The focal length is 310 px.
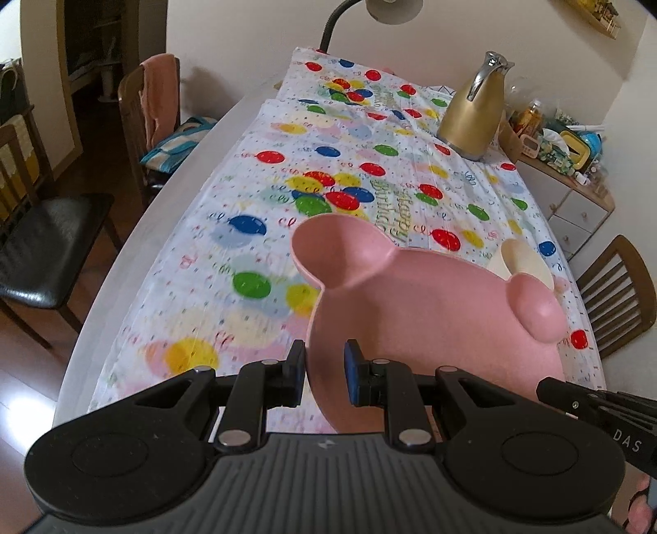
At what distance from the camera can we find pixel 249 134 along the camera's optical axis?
0.556 meters

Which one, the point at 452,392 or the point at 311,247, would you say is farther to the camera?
the point at 311,247

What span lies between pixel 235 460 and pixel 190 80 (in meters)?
1.354

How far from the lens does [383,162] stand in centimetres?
58.1

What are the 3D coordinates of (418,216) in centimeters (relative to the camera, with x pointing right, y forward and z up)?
(15.4, 48.9, 9.6)

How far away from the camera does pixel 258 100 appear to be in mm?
672

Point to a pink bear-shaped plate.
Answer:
(431, 311)

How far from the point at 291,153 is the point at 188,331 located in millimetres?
380

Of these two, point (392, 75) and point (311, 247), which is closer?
point (311, 247)

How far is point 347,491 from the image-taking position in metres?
0.045

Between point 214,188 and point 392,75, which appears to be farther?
point 392,75

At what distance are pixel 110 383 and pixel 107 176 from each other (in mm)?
1807

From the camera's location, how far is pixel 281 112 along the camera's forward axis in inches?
24.52

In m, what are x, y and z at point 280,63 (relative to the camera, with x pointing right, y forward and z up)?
(-0.164, 0.932, 0.776)

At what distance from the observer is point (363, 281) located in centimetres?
20.4

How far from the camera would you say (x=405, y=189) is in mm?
535

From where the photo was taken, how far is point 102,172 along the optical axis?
1.491 metres

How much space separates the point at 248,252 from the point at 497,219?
48.9cm
